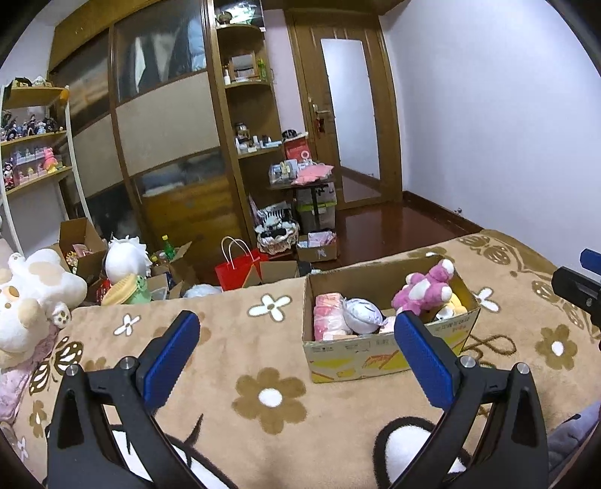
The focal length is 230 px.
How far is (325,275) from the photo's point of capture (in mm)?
372

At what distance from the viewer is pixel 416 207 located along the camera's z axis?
6.535ft

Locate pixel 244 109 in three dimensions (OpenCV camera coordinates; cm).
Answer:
(-34.1, -88.5, 129.5)

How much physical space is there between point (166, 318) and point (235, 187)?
0.949 metres

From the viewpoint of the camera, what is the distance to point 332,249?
1.354 m

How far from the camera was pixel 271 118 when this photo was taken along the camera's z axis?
136.9cm

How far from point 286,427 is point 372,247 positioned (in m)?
1.371

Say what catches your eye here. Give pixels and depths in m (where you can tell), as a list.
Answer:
- pale grey-purple plush [363,314]: 0.305 m
- pink plush bear [428,288]: 0.264 m
- white plush [124,256]: 0.784 m
- cardboard box [391,361]: 0.268 m
- brown flowered blanket [271,399]: 0.286 m
- small cluttered table [316,186]

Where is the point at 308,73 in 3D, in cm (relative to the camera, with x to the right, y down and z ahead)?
(9.6, -141.9, 152.1)

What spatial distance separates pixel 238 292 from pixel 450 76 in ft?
6.090

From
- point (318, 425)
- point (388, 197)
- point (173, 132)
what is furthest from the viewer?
point (388, 197)

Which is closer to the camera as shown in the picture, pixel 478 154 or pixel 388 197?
pixel 478 154

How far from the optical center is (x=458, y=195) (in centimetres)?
143.0

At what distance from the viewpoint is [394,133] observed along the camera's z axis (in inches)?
73.18

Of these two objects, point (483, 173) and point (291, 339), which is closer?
point (291, 339)

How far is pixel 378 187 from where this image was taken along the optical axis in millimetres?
2113

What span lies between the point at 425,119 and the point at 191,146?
177.6 cm

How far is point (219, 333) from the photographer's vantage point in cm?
41.9
